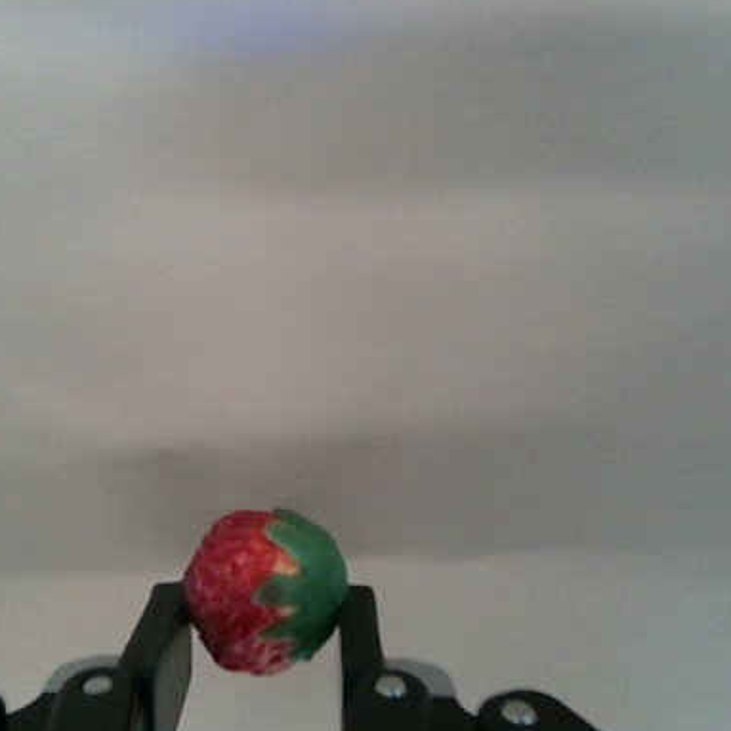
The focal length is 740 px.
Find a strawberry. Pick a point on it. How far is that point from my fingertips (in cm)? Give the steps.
Where the fingertips would meet: pixel (267, 628), depth ~ 16.4 cm
Strawberry: pixel (266, 584), depth ~ 13.8 cm
Ahead = object depth - fingertip depth = 13.8 - 16.4 = -2.6 cm
Right of the fingertips ~ 0.2 cm
Down from the fingertips ~ -1.8 cm
Distance = sqrt(ahead**2 + right**2 + down**2) = sqrt((-2.6)**2 + 0.2**2 + (-1.8)**2) = 3.2 cm
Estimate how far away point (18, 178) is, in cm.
15.1
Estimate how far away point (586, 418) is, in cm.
17.8
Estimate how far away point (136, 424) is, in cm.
17.7
